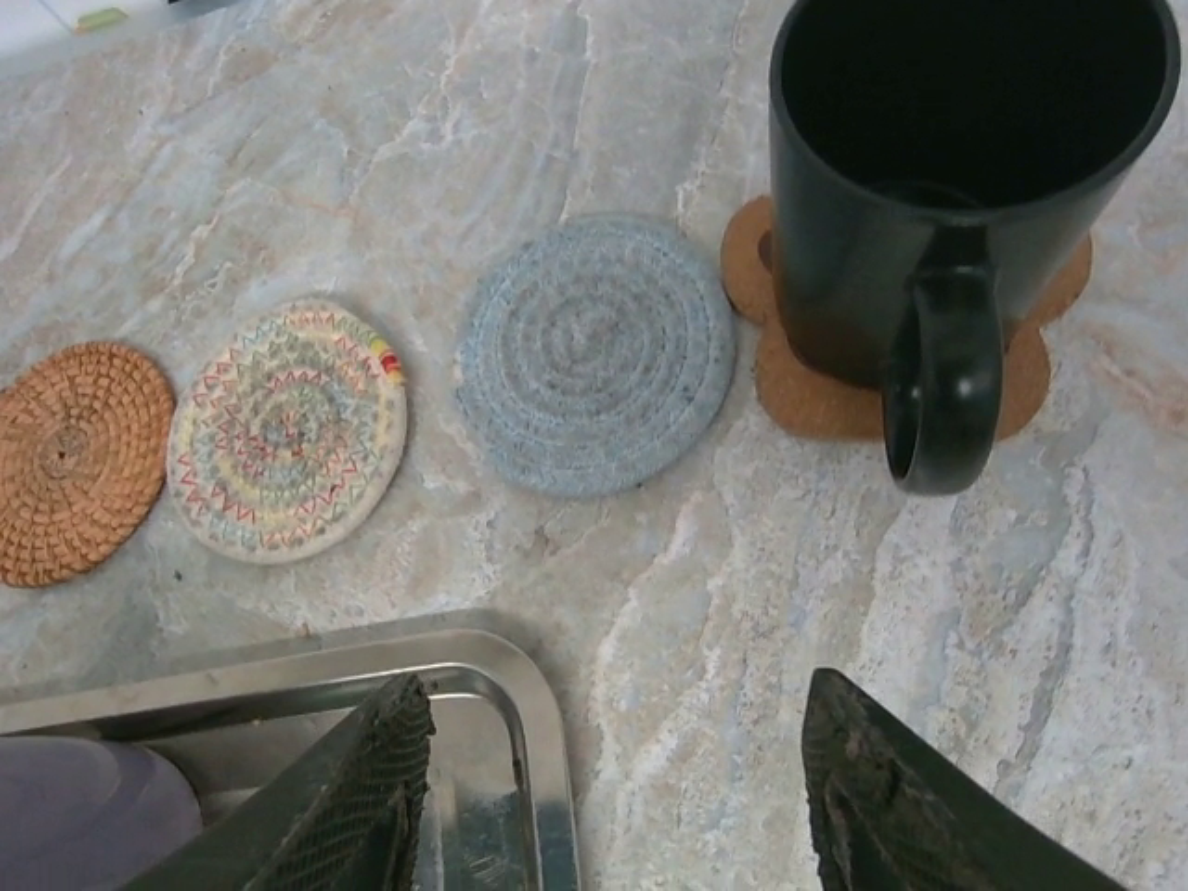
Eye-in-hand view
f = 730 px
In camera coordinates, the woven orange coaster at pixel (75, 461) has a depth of 12 inches.
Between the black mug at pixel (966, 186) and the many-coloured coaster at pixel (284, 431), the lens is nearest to the black mug.
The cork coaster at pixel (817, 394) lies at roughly 9 inches from the camera.
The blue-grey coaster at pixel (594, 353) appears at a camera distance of 10 inches.
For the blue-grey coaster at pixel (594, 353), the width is 4 inches.
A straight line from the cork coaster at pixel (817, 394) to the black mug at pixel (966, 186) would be 3 inches long.
